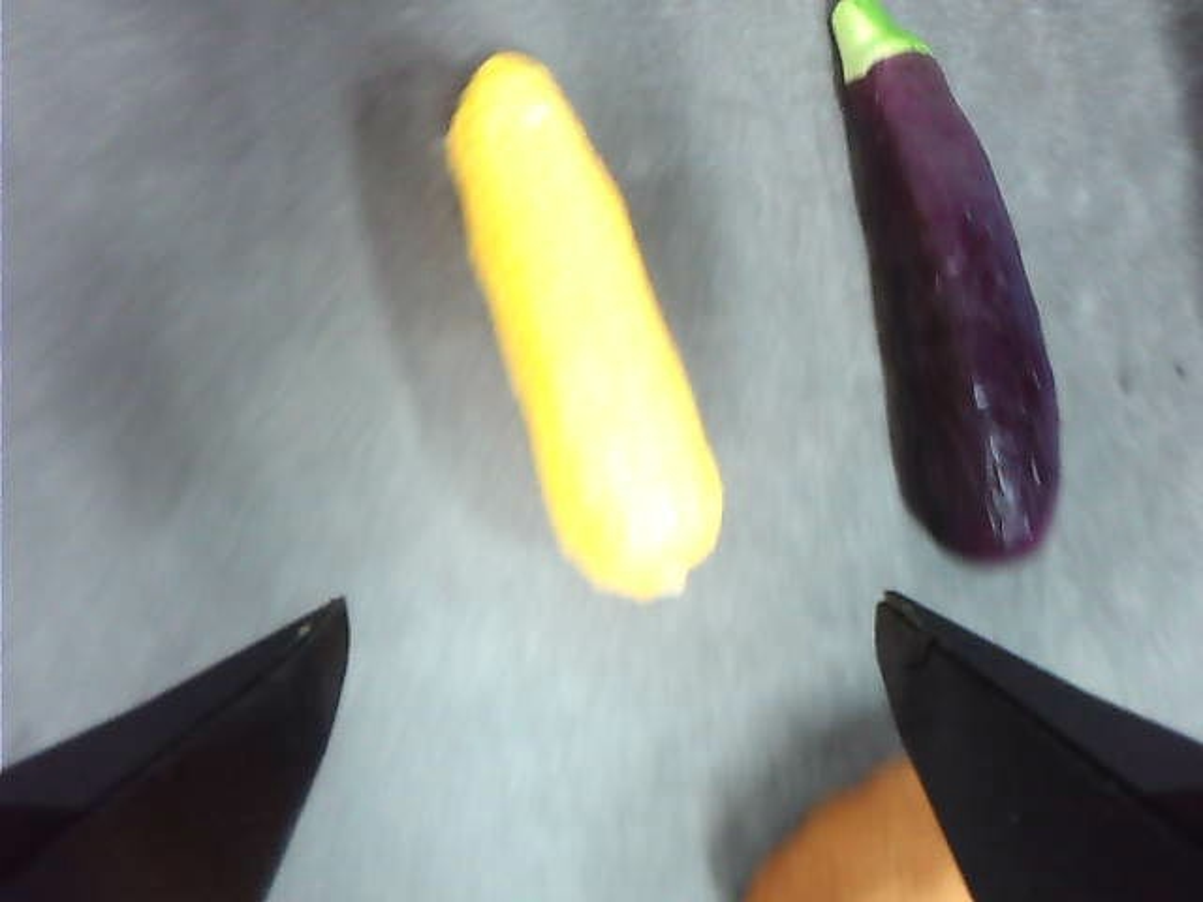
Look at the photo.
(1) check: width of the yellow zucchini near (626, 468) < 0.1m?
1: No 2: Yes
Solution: 2
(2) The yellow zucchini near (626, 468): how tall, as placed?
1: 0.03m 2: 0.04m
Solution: 2
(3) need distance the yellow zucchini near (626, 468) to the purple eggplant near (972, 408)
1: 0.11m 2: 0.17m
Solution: 1
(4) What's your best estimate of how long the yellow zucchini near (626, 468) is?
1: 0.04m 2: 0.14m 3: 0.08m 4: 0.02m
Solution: 2
